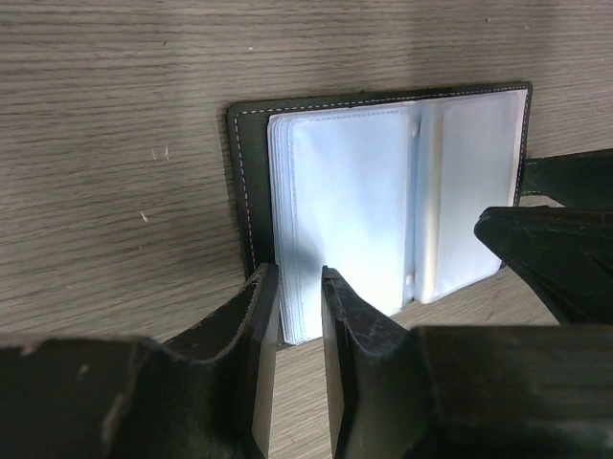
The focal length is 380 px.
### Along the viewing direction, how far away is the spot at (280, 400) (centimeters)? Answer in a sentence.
Measured from the camera, the spot at (280, 400) is 17.8 cm away.

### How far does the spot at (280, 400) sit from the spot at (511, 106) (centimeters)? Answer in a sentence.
The spot at (511, 106) and the spot at (280, 400) sit about 17.9 cm from each other.

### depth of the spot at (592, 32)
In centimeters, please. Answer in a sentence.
The range from the camera to the spot at (592, 32) is 20.0 cm.

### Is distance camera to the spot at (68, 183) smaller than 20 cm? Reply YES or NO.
YES

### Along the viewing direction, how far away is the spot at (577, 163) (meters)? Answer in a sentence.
Measured from the camera, the spot at (577, 163) is 0.154 m away.

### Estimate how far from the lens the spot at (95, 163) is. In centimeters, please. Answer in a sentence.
The spot at (95, 163) appears at a camera distance of 11.5 cm.

